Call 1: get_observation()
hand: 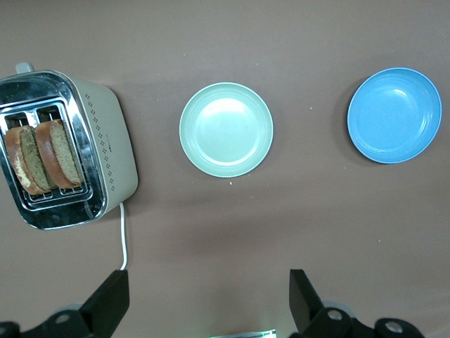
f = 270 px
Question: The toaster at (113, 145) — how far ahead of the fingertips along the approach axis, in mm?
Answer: about 345 mm

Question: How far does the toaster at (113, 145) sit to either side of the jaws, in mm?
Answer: left 200 mm

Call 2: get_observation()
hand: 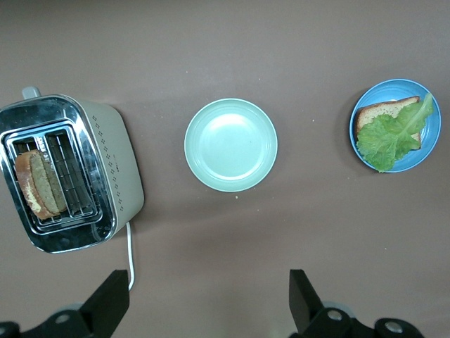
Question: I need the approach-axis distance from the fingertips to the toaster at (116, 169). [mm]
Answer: about 317 mm

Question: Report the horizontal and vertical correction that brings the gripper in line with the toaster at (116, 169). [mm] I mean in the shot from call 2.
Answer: left 185 mm, then up 39 mm

